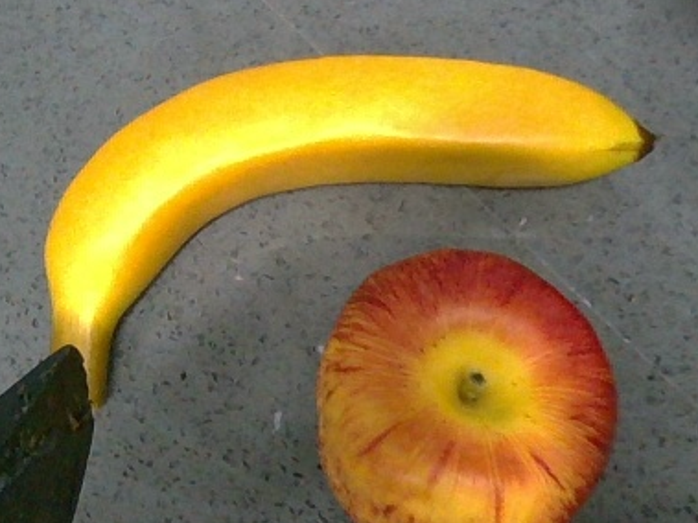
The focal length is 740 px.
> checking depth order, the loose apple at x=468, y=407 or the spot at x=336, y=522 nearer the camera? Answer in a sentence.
Between the loose apple at x=468, y=407 and the spot at x=336, y=522, the one more in the foreground is the loose apple at x=468, y=407.
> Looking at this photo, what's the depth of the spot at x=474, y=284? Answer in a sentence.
As far as I can tell, the spot at x=474, y=284 is 0.162 m from the camera.
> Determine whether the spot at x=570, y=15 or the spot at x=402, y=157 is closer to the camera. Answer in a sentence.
Of the spot at x=570, y=15 and the spot at x=402, y=157, the lower depth value goes to the spot at x=402, y=157.
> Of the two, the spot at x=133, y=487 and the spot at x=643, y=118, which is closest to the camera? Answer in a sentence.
Of the spot at x=643, y=118 and the spot at x=133, y=487, the one nearer the lens is the spot at x=133, y=487.
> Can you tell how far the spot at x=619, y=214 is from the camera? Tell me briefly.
The spot at x=619, y=214 is at a depth of 0.237 m.
